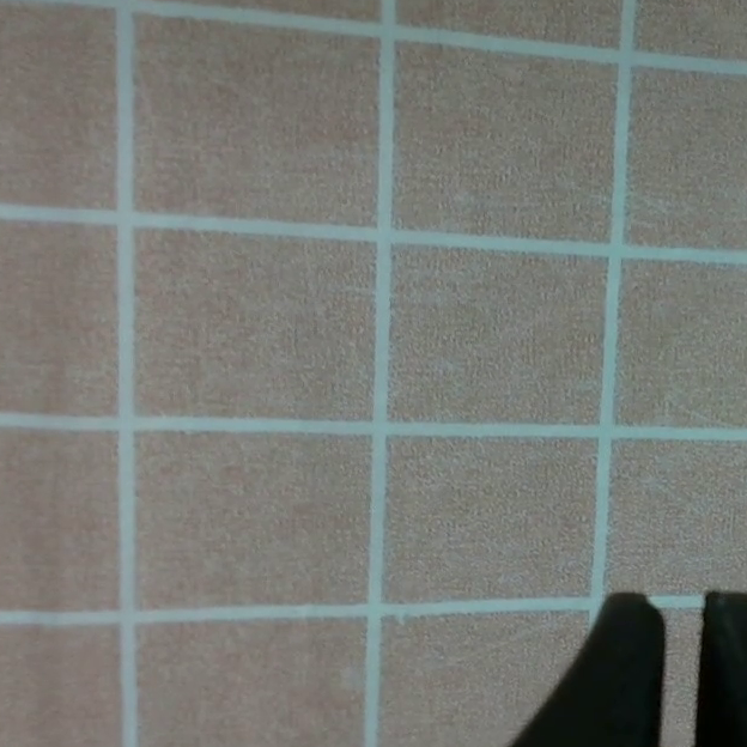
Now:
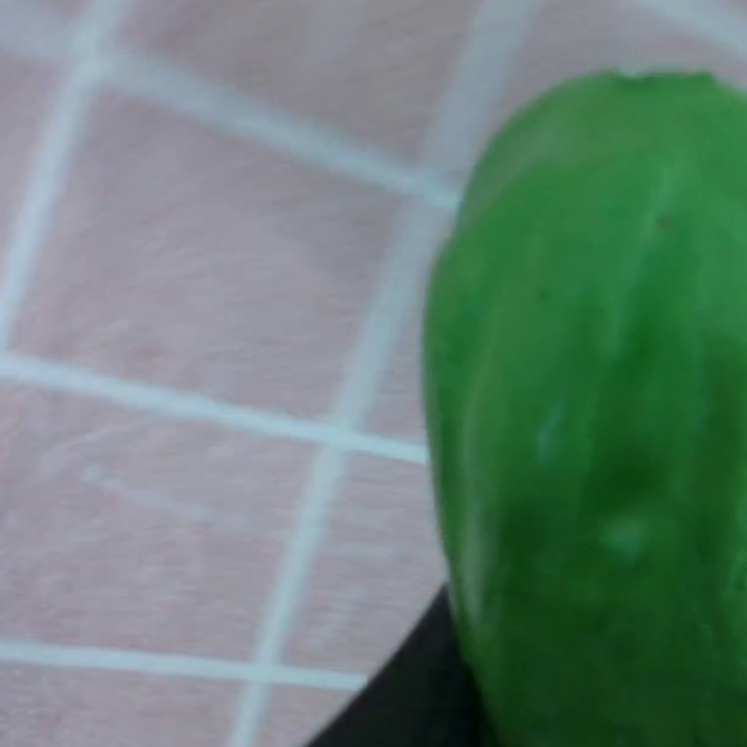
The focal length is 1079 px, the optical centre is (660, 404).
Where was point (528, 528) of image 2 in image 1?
moved
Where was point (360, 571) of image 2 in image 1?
out of view
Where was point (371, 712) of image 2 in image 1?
on the gripper
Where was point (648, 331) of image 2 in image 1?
out of view
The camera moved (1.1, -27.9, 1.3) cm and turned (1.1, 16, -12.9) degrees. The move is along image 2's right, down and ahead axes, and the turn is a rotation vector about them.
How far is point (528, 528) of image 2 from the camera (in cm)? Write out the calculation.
Same point in image 1: it moved, so can't triangulate
Depth ≈ 8.2 cm
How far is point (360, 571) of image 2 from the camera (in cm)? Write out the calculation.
Same point in image 1: out of view, so can't triangulate
Depth ≈ 17.8 cm
